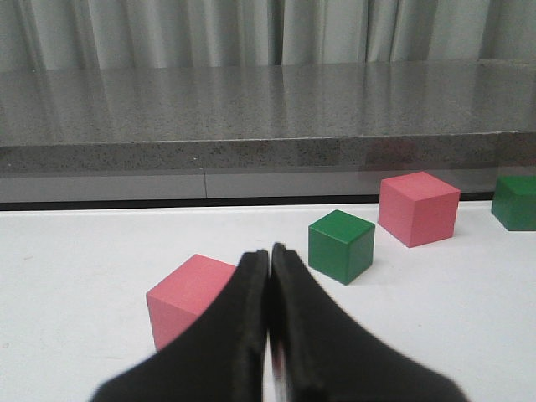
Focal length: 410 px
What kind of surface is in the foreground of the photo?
It is a plain, flat white surface.
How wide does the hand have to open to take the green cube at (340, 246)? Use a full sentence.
To grasp the green cube at (340, 246), the gripper must open about 7.2 centimetres.
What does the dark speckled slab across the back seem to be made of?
Polished stone, possibly granite
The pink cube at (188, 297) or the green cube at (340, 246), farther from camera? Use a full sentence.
Of the pink cube at (188, 297) and the green cube at (340, 246), the more remote from the camera is the green cube.
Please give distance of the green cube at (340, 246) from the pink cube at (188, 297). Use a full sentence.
As the crow flies, the green cube at (340, 246) to the pink cube at (188, 297) is 15.6 centimetres.
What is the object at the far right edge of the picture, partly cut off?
A green cube
